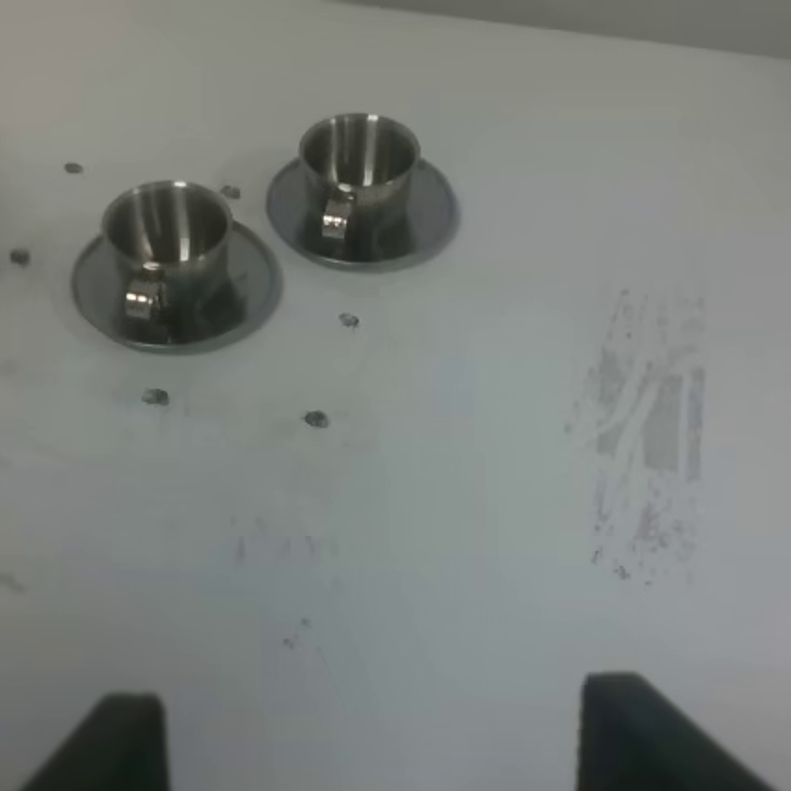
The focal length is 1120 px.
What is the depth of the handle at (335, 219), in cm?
53.6
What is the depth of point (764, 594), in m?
0.418
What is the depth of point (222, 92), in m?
0.637
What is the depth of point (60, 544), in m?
0.431
